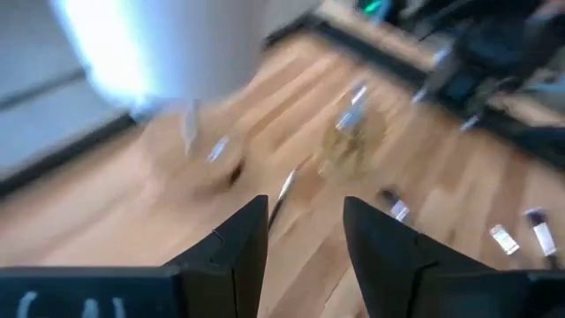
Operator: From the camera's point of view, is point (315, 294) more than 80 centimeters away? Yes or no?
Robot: no
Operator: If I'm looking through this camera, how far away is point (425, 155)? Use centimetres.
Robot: 49.3
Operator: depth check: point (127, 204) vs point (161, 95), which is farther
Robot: point (127, 204)
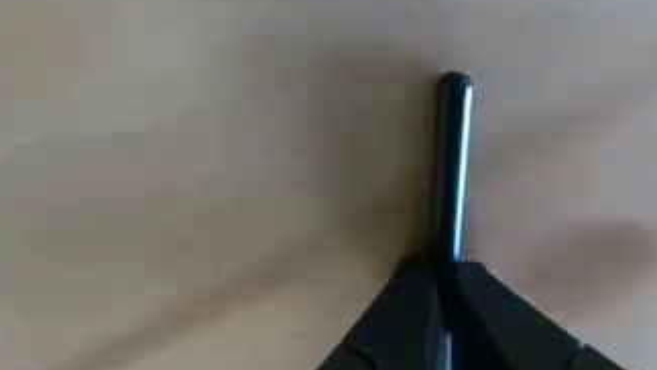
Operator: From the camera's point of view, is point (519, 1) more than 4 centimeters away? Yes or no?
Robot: yes
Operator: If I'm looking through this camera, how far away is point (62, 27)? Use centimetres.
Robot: 7.7
